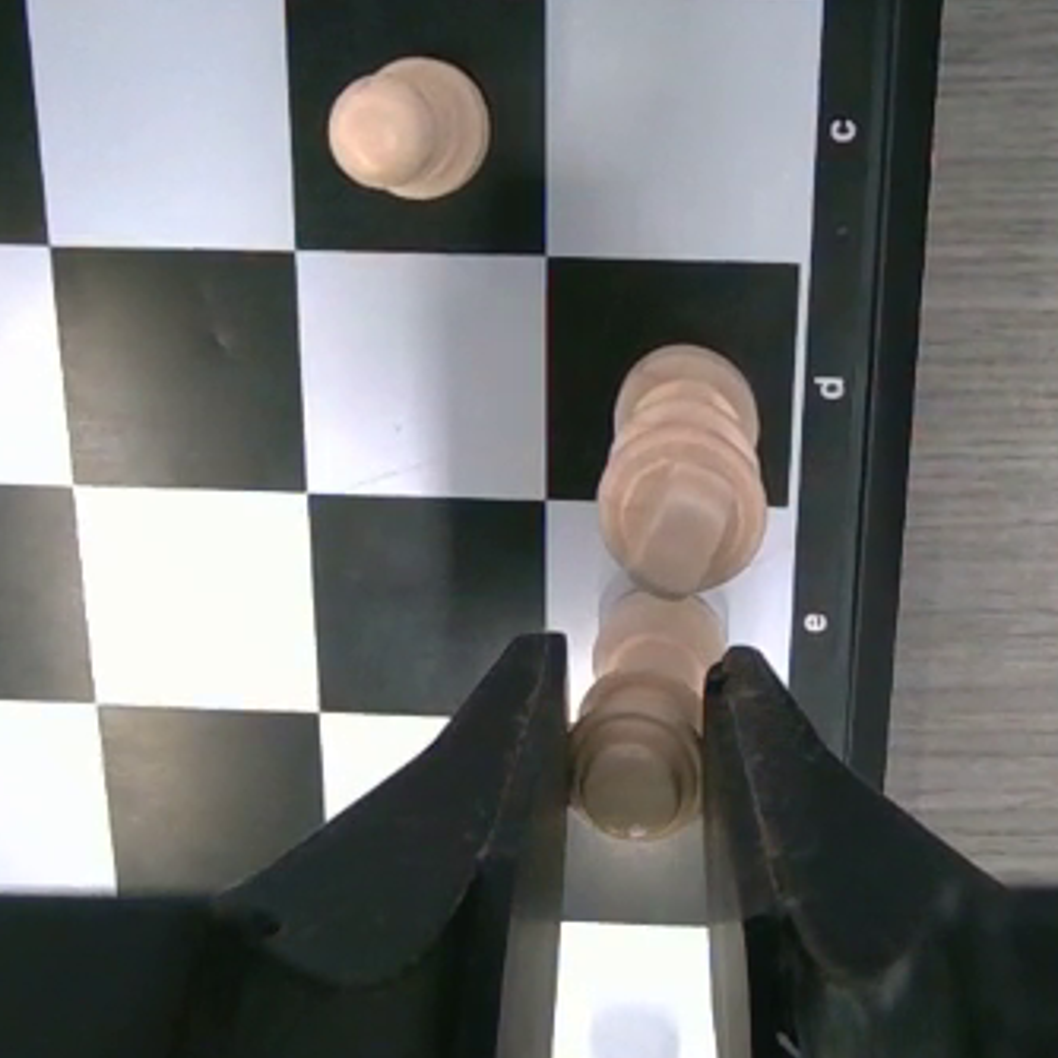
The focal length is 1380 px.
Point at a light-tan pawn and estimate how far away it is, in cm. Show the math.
Location: (679, 483)
Edge pixels: (606, 470), (758, 470)
Size in the image = 758 - 606 = 152 px
True size ≈ 1.5 cm
Distance = focal length · true size / size in the image = 1380 · 1.5 / 152 = 13.6 cm
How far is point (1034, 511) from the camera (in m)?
0.195
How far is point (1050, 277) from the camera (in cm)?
18.5
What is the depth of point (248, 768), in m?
0.193
